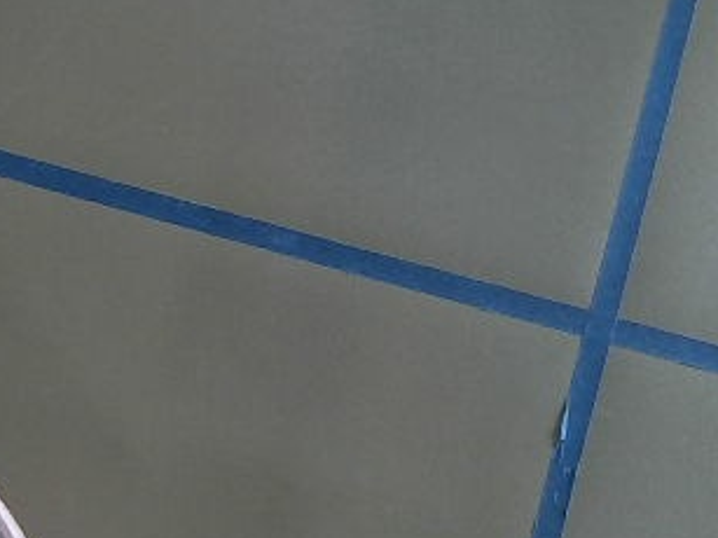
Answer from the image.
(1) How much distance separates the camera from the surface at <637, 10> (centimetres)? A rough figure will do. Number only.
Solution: 43
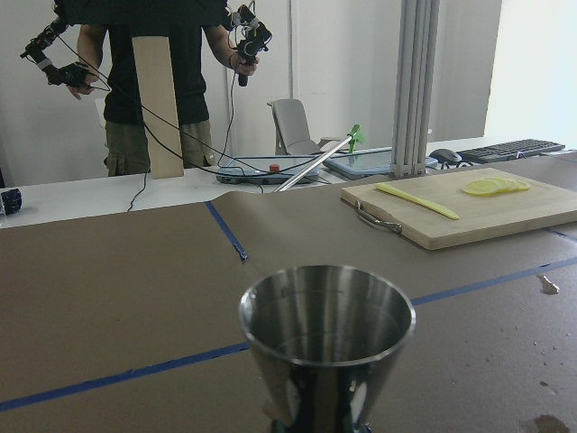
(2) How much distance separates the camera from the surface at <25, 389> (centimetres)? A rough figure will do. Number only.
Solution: 31
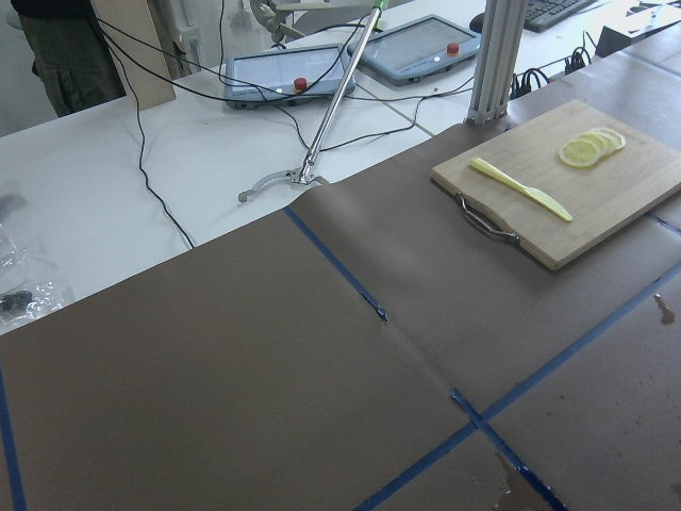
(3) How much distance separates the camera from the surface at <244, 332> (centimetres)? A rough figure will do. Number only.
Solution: 59
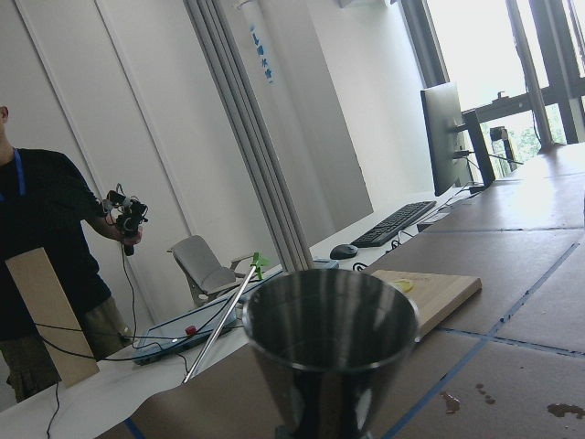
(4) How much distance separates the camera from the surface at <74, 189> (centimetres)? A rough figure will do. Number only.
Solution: 121
